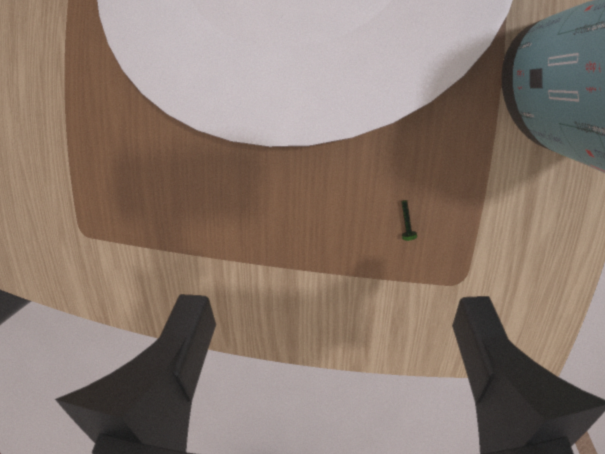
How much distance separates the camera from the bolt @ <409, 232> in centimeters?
Relative to the camera, the bolt @ <409, 232> sits at a depth of 16.1 centimeters.
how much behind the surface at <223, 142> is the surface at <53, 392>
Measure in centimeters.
The additional distance from the camera to the surface at <53, 392>, beyond the surface at <223, 142>, is 166.6 centimeters.
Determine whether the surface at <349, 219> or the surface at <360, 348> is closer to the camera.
Of the surface at <349, 219> and the surface at <360, 348>, nearest the camera position is the surface at <349, 219>.
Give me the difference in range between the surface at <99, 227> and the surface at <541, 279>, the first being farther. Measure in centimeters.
The depth gap between the surface at <541, 279> and the farther surface at <99, 227> is 4.3 centimeters.
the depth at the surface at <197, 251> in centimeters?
The surface at <197, 251> appears at a camera distance of 19.3 centimeters.
